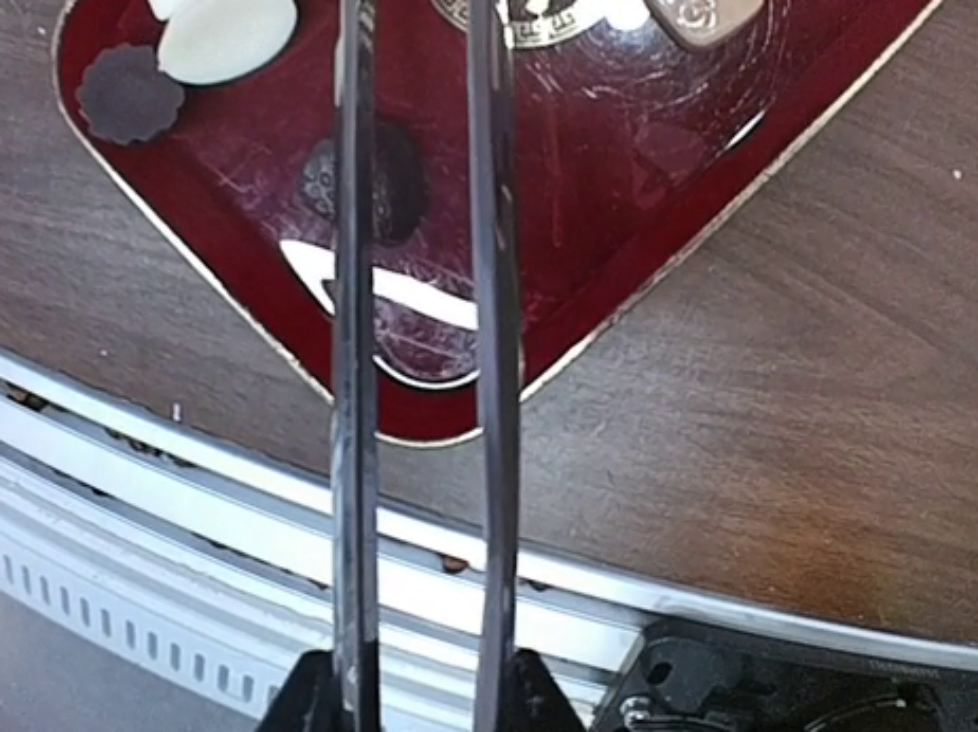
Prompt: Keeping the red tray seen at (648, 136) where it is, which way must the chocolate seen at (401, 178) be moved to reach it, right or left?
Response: Right

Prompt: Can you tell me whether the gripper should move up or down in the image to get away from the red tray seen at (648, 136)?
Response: Down

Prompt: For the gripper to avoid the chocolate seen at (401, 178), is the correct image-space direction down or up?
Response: Down

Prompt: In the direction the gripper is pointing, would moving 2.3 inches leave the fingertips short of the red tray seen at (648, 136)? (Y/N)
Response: Y

